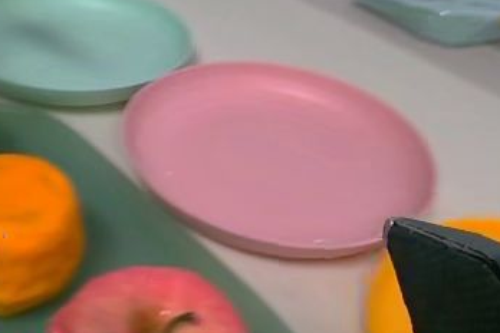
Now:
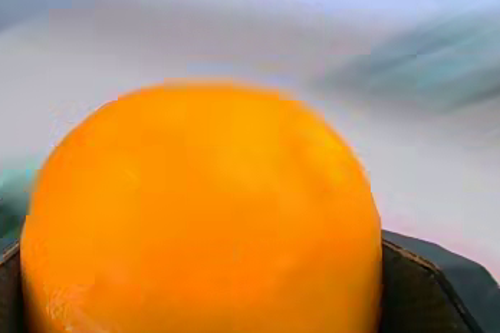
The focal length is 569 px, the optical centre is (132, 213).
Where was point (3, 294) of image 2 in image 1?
on the gripper
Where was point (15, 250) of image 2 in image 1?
on the gripper
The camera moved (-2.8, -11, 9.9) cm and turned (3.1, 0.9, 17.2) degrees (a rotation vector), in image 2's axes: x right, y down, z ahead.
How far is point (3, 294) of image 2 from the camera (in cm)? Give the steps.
In image 1: it moves with the camera, so can't triangulate
Depth by eye ≈ 8.1 cm
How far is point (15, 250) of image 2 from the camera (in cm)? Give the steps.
In image 1: it moves with the camera, so can't triangulate
Depth by eye ≈ 8.9 cm
